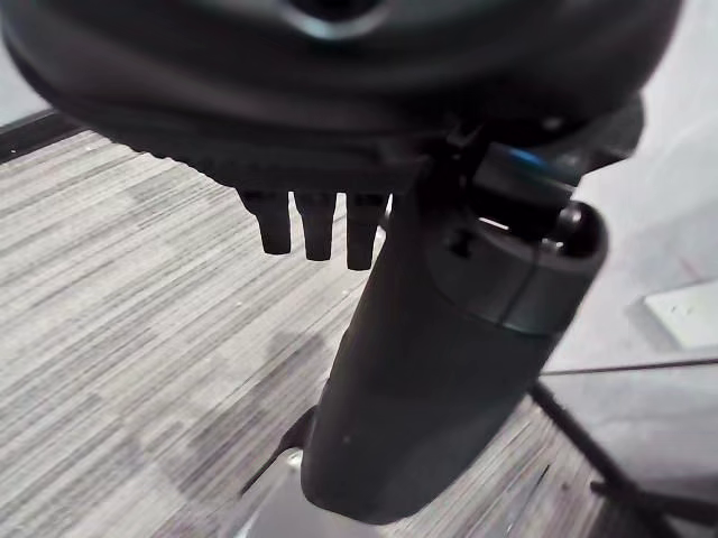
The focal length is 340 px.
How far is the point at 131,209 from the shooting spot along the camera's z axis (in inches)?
25.64

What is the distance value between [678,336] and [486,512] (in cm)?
46.7

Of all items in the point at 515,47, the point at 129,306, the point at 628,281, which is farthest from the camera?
the point at 129,306

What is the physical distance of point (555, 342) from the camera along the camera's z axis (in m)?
0.061

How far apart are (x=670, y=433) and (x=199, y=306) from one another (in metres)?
0.839

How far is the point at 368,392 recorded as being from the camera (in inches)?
2.91

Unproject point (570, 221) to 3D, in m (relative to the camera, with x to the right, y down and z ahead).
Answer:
(0.035, -0.010, 0.055)

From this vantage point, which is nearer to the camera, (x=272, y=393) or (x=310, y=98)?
(x=310, y=98)

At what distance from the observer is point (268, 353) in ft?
2.093

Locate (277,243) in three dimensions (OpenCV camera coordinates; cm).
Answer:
(-3.5, -1.6, 14.4)

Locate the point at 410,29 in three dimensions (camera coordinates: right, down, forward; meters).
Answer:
(0.006, -0.028, 0.038)

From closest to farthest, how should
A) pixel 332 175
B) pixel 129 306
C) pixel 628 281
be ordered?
pixel 332 175
pixel 628 281
pixel 129 306

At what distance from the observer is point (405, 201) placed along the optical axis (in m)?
0.064

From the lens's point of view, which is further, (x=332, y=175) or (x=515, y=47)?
(x=332, y=175)

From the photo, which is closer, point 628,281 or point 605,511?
point 628,281

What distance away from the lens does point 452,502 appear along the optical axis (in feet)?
2.112

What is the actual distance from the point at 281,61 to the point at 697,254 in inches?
19.99

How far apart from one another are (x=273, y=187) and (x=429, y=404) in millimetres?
58

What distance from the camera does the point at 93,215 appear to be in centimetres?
62.7

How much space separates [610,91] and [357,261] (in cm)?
12.6

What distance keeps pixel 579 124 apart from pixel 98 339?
71.0cm

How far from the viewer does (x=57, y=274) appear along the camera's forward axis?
57.9 cm

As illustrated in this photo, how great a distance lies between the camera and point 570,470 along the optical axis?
0.743 meters
